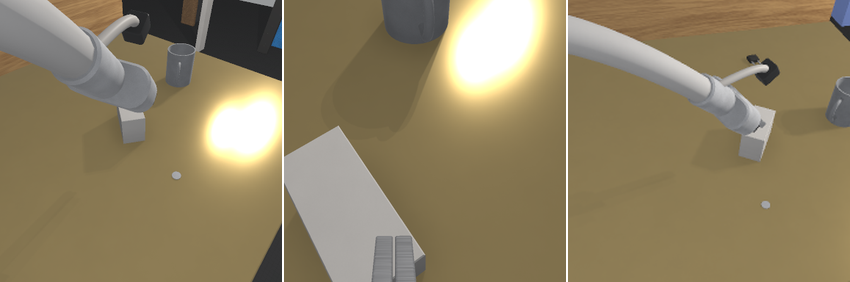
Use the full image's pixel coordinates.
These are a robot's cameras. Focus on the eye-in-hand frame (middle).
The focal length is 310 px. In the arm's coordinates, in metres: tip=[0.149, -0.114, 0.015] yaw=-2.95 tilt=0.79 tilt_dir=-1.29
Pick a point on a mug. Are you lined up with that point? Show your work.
Mug: pixel (410, 8)
Spot straight below the gripper: (400, 261)
Gap right in the picture ≈ 0.011 m
Gap up in the picture ≈ 0.246 m
Picture right, in the arm's axes = (cos(yaw), sin(yaw)) = (cos(-2.95), sin(-2.95)) = (-0.982, -0.190)
Picture up, in the arm's axes = (-sin(yaw), cos(yaw)) = (0.190, -0.982)
Move = gap right · picture right + gap up · picture up = 0.011 · (-0.982, -0.190) + 0.246 · (0.190, -0.982) = (0.036, -0.244) m
Target = tip + move = (0.149, -0.114) + (0.036, -0.244) = (0.185, -0.358) m
Distance to move = √(0.036² + (-0.244)²) = 0.247 m
Lined up (within 0.02 m)? 0.247 ≥ 0.02, so no
